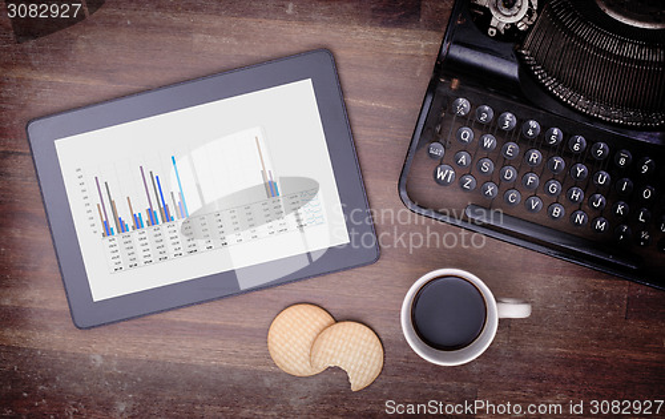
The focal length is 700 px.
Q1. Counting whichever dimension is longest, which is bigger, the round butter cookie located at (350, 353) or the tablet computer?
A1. tablet computer

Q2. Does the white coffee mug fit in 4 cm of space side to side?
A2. No.

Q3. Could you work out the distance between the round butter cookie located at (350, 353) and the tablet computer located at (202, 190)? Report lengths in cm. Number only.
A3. 18.3

